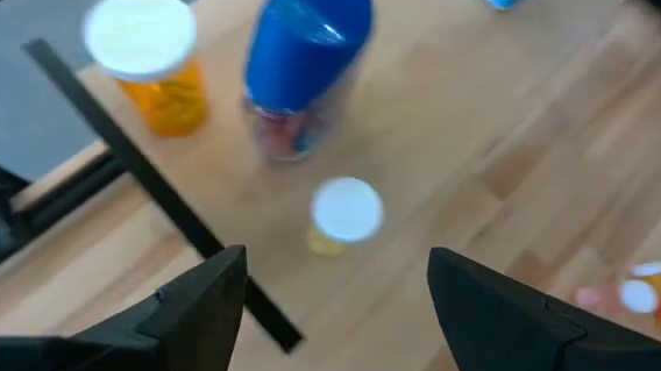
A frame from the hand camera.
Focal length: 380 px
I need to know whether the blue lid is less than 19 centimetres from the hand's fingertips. Yes.
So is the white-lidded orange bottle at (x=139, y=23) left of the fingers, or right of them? left
